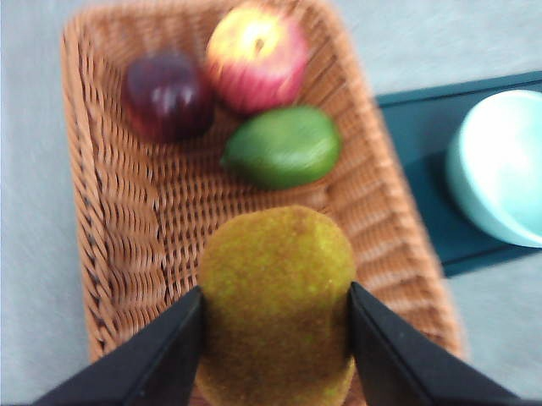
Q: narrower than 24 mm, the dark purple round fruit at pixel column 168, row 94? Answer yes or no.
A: No.
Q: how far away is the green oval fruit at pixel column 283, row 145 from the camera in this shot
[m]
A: Roughly 0.250 m from the viewpoint.
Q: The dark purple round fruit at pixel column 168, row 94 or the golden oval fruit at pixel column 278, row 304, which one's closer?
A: the golden oval fruit
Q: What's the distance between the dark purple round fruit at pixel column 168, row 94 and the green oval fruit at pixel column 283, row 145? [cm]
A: Approximately 8.0 cm.
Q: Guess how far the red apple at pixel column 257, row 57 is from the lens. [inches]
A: It's roughly 9.8 in from the lens.
